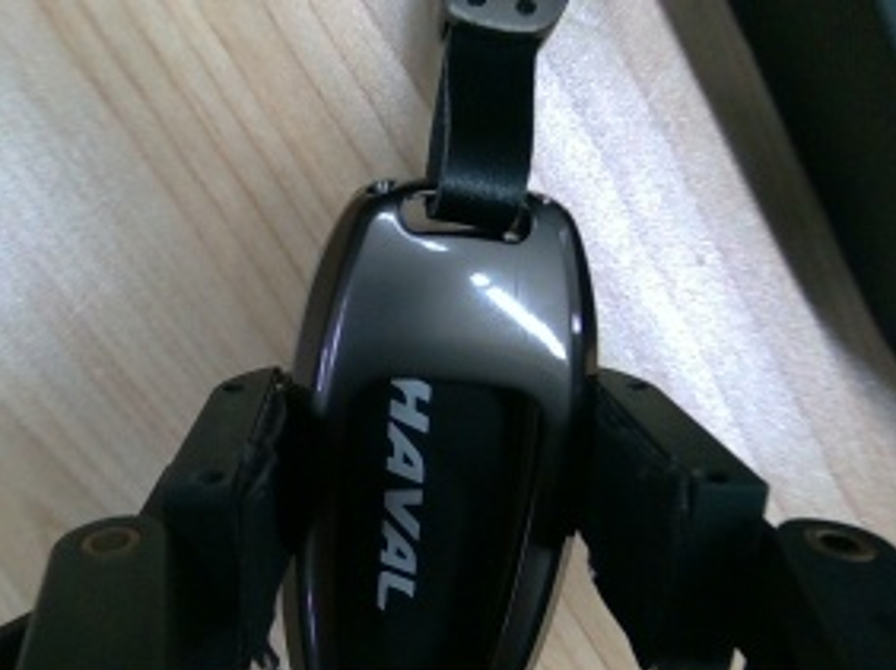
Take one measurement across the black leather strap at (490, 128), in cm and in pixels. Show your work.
Actual size ~ 1.1 cm
Endpoints: (436, 122), (530, 134)
Size in the image = sqrt((530 - 436)**2 + (134 - 122)**2) = 95 px
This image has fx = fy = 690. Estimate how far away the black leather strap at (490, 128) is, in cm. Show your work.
Depth = focal length * actual size / size in the image = 690 * 1.1 / 95 = 8.0 cm
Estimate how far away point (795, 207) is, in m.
0.118
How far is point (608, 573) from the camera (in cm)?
8.4
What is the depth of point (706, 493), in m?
0.068
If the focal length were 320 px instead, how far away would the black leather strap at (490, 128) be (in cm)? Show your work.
Depth = focal length * actual size / size in the image = 320 * 1.1 / 95 = 3.7 cm
